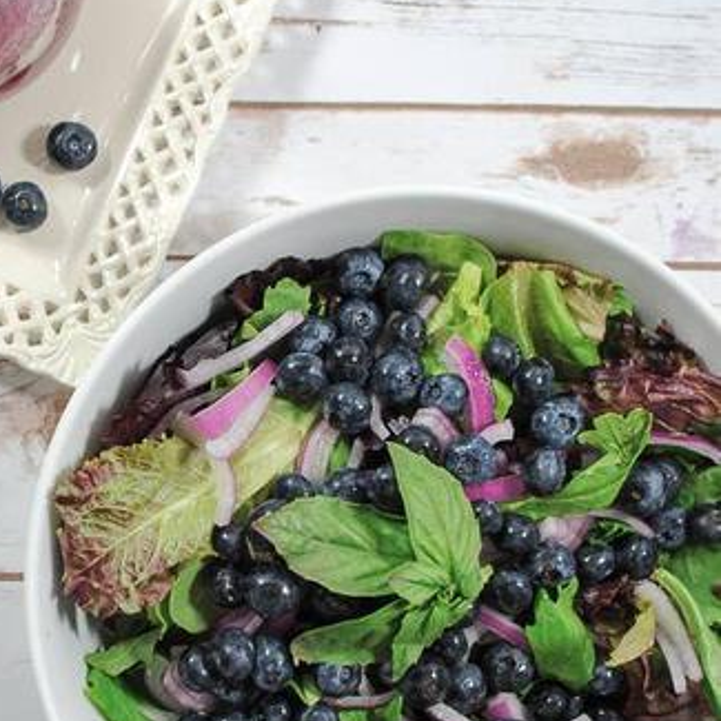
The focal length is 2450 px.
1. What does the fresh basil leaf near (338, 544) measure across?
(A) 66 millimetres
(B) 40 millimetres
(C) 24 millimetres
(C) 24 millimetres
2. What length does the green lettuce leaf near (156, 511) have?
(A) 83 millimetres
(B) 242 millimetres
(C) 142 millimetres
(A) 83 millimetres
